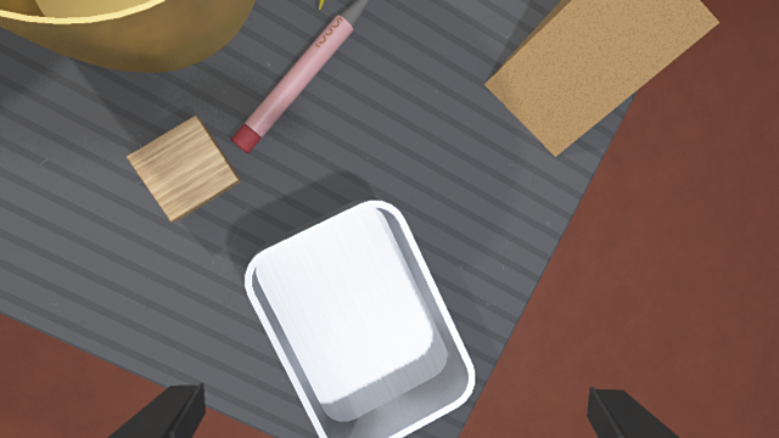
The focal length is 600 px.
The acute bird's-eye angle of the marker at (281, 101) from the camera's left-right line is 50°.
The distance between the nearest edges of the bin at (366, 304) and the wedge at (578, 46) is 91 mm.
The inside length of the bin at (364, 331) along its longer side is 107 mm.
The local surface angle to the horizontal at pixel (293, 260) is 0°.
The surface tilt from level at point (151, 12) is 89°.
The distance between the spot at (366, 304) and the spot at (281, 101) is 120 mm.
